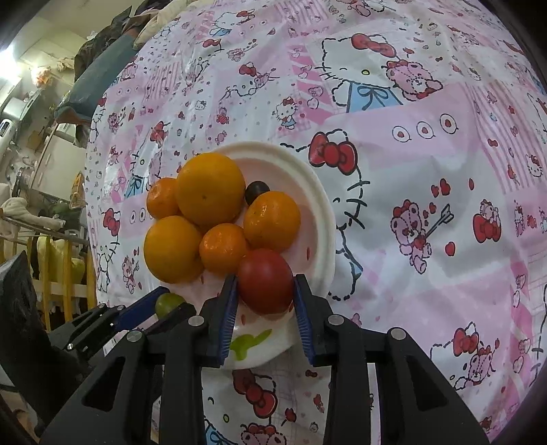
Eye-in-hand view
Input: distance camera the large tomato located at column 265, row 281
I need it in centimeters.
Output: Roughly 11.0 cm from the viewpoint.
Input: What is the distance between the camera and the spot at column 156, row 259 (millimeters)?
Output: Approximately 157 mm.
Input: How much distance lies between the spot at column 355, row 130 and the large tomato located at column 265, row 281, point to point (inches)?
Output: Best guess: 5.1 in.
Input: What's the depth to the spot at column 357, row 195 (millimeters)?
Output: Close to 134 mm.
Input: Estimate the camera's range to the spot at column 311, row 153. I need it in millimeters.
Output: Close to 161 mm.
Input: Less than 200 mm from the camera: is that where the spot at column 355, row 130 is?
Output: yep
